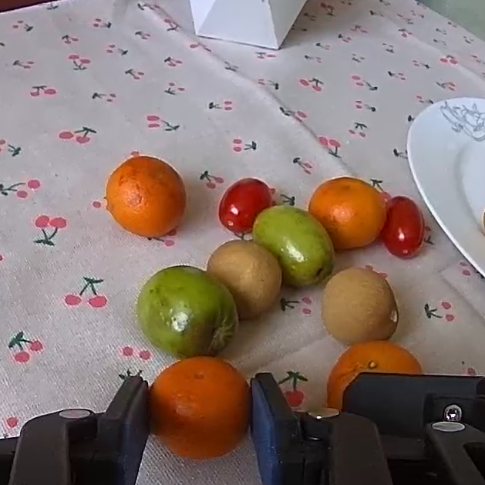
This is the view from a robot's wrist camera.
Across, is the green fruit located at x=187, y=314 bigger than 0.8 inches? True or false?
True.

Which one is farther, camera-wise: the green fruit located at x=187, y=314 or the round orange fruit located at x=200, y=398?
The green fruit.

